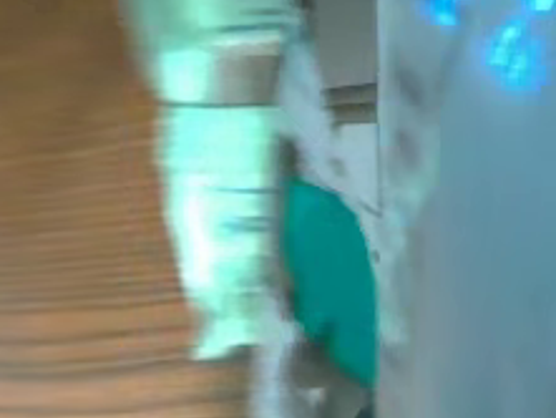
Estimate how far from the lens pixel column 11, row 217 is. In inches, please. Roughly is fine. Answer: 9 inches
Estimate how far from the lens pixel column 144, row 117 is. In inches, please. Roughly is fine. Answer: 8 inches
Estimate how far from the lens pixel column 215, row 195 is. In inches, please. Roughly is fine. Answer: 7 inches
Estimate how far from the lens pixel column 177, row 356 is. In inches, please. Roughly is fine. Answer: 9 inches
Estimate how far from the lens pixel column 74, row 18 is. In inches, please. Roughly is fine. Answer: 8 inches
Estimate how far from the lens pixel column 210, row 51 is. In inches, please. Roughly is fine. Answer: 7 inches
